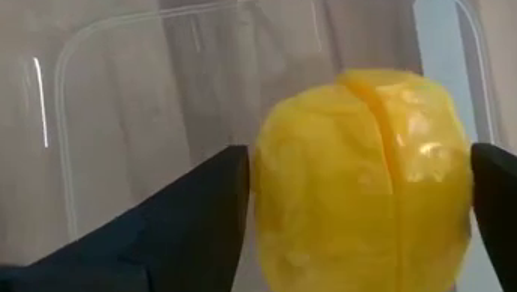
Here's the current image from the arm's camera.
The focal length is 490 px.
What is the distance between the camera and the yellow fruit at column 362, row 203, in meters? Roughly is fine. Answer in JSON.
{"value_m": 0.10}
